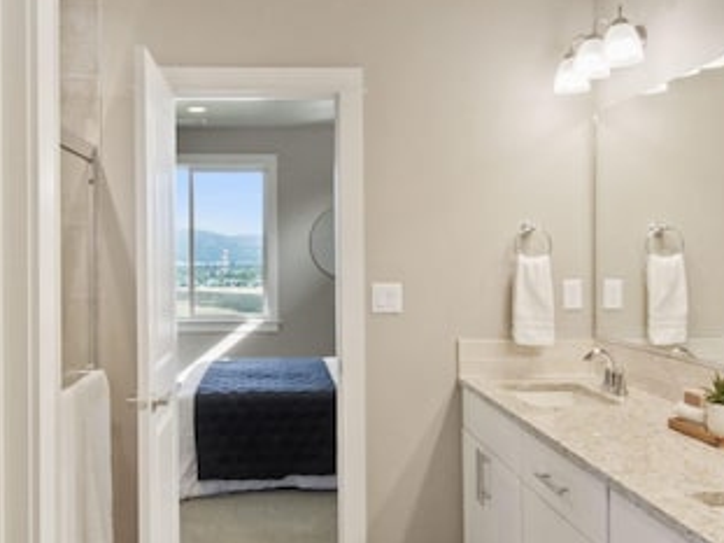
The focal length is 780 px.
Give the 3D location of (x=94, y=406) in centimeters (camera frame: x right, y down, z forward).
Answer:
(-94, 47, 269)

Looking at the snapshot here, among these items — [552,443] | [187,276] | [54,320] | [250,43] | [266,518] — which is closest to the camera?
[54,320]

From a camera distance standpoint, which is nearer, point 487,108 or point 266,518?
point 487,108

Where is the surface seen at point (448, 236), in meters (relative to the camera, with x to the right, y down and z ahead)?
(0.35, -0.14, 3.22)

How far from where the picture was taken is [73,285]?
114 inches

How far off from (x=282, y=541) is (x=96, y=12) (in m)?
2.52

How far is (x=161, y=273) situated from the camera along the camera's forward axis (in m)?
2.63

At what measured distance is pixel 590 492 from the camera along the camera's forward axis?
1922mm

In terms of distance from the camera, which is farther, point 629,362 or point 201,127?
point 201,127

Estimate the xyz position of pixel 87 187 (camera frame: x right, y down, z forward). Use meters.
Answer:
(-1.06, -0.32, 2.95)

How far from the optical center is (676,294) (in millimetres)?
2685

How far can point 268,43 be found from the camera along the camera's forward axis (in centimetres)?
313

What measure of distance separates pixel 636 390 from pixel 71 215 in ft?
7.18

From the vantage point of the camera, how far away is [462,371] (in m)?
3.22

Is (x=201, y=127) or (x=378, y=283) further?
(x=201, y=127)

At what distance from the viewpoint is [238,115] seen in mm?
6465

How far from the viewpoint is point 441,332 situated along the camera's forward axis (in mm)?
3224

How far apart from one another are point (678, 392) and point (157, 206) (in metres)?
1.84

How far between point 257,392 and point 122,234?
1.71 m

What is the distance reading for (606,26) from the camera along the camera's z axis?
3.12 meters

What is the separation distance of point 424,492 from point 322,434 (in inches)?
55.7

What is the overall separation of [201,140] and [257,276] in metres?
1.33

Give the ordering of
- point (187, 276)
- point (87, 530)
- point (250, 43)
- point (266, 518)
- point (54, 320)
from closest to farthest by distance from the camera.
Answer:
point (54, 320) < point (87, 530) < point (250, 43) < point (266, 518) < point (187, 276)
